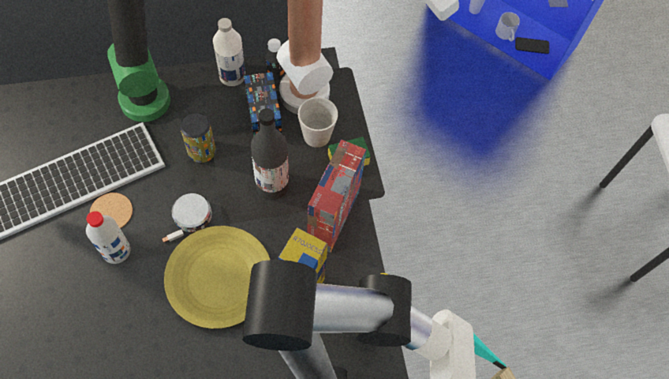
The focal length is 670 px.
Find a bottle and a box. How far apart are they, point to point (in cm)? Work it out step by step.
Bottle: pixel (229, 54), depth ≈ 156.5 cm
Box: pixel (262, 99), depth ≈ 157.8 cm
Difference across the image ≈ 12.8 cm
Depth difference = 157.8 - 156.5 = 1.3 cm
Distance = sqrt(difference across the image^2 + depth difference^2) = sqrt(12.8^2 + 1.3^2) = 12.9 cm
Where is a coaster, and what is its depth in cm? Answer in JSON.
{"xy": [113, 208], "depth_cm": 151.4}
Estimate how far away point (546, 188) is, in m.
2.579
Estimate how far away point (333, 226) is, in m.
1.360
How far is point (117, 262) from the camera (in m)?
1.457
